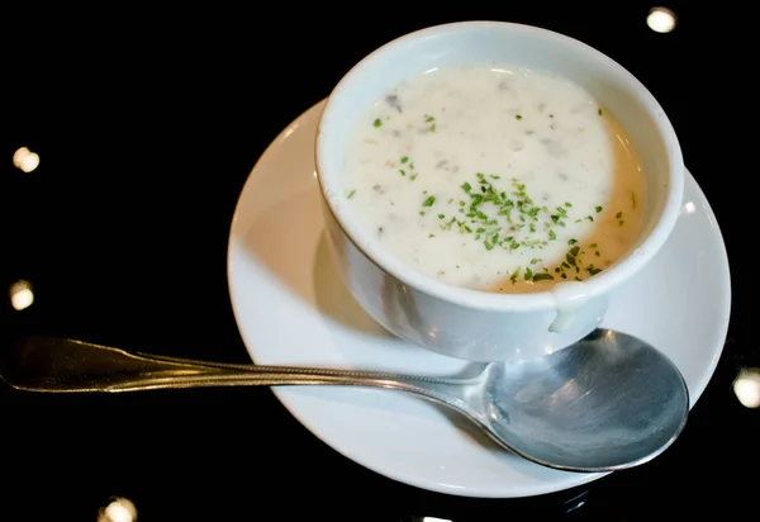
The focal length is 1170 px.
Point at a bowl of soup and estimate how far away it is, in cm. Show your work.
Location: (493, 188)
Edge pixels: (321, 185), (683, 185)
Span in pixels = 683 − 321 = 362 px
Real span ≈ 10.2 cm
Distance = focal length × real span / span in pixels = 1170 × 10.2 / 362 = 33.0 cm
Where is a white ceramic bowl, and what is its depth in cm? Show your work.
Location: (478, 308)
Edge pixels: (402, 336), (589, 47)
Span in pixels = √((589 − 402)² + (336 − 47)²) = 344 px
Real span ≈ 9.2 cm
Distance = focal length × real span / span in pixels = 1170 × 9.2 / 344 = 31.3 cm
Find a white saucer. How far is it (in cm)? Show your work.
Location: (346, 336)
Edge pixels: (236, 309), (715, 359)
Span in pixels = √((715 − 236)² + (359 − 309)²) = 482 px
Real span ≈ 13.9 cm
Distance = focal length × real span / span in pixels = 1170 × 13.9 / 482 = 33.7 cm
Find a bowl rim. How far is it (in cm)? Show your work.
Location: (487, 297)
Edge pixels: (317, 170), (682, 198)
Span in pixels = √((682 − 317)² + (198 − 170)²) = 366 px
Real span ≈ 9.2 cm
Distance = focal length × real span / span in pixels = 1170 × 9.2 / 366 = 29.4 cm
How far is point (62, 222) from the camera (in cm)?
38.6
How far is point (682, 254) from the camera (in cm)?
35.0
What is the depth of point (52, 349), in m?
0.34
